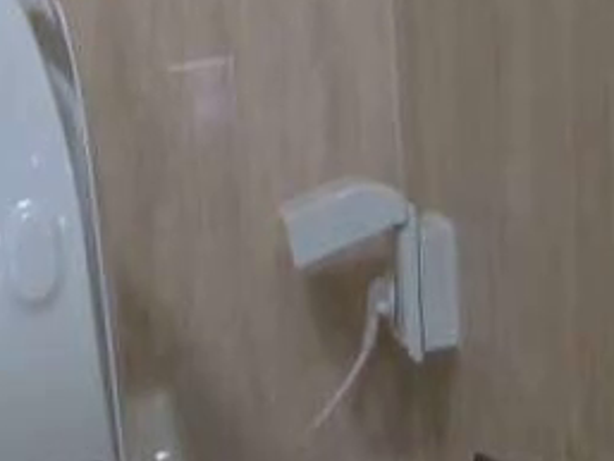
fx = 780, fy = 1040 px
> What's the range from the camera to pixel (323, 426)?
About 871 millimetres.
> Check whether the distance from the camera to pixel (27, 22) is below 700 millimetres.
Yes.
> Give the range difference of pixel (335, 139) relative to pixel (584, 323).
I'd say 371 millimetres.
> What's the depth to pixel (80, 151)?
Depth: 479 millimetres.
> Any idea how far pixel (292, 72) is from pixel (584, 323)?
Estimated: 446 millimetres.
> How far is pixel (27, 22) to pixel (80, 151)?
Around 76 millimetres.
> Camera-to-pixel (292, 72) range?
Approximately 863 millimetres.
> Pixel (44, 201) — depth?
That's 469 millimetres.
